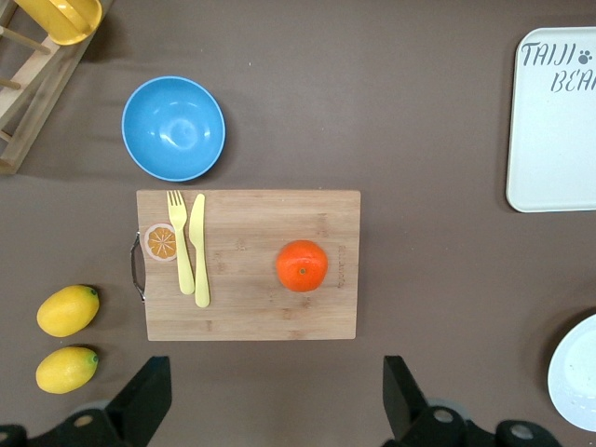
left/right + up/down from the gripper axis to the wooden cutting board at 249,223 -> Left 6.7 centimeters, up 3.5 centimeters
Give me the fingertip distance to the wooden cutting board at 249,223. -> 38.1 centimeters
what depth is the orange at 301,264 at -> 48.7 centimeters
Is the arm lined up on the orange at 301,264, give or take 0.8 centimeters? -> Nope
